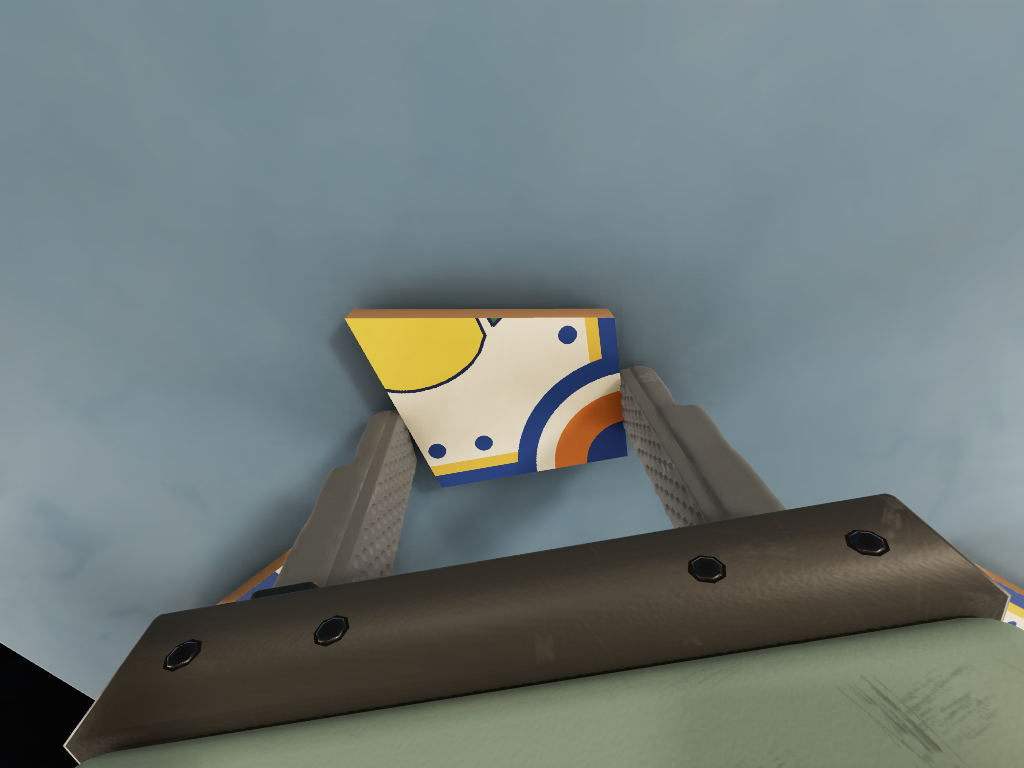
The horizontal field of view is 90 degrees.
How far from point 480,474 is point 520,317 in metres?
0.054

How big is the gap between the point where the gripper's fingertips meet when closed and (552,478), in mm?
33

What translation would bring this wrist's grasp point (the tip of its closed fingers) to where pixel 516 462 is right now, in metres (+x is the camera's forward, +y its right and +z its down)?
(0.002, 0.001, 0.015)

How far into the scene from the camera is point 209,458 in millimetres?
173

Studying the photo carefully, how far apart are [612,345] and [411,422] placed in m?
0.065

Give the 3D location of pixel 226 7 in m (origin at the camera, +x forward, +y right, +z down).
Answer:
(0.122, -0.068, -0.090)

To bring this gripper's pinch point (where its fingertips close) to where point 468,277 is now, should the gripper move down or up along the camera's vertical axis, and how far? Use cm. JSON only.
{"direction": "up", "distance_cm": 4.2}

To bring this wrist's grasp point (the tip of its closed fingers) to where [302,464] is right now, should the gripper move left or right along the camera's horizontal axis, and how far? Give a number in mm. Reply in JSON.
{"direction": "left", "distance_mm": 72}

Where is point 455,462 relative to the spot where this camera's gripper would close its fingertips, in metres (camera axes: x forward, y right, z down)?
(0.001, -0.019, 0.015)

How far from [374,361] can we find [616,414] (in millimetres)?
75

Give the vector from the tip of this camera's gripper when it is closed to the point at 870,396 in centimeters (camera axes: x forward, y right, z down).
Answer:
(1.0, 12.1, -0.6)

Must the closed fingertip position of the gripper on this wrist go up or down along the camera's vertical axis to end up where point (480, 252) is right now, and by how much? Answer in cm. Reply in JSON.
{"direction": "up", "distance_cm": 4.8}

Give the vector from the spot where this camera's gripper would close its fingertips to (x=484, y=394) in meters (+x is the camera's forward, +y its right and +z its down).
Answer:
(-0.009, -0.009, -0.007)

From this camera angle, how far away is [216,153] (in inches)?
5.32

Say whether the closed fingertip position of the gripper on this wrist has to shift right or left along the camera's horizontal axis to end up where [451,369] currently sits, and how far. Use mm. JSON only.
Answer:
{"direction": "left", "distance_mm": 19}

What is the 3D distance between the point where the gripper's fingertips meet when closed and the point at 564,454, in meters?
0.020

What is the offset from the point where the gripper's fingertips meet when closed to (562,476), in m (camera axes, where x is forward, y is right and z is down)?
(0.018, 0.017, 0.022)

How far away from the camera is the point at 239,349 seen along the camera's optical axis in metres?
0.158

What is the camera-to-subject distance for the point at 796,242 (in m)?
0.151

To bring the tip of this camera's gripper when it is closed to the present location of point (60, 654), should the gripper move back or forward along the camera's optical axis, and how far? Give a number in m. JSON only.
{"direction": "forward", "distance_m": 0.044}
